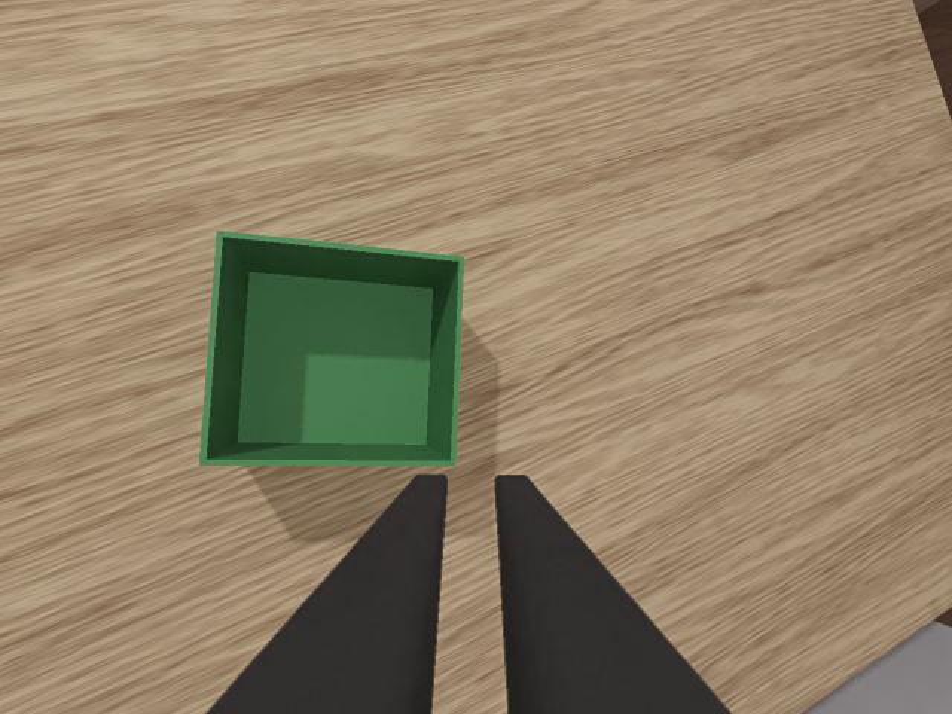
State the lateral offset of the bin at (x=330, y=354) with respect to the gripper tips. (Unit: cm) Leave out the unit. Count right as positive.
-7.8
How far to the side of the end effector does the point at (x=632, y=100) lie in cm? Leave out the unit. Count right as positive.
10.8
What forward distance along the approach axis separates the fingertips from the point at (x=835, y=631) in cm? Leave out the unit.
18.7
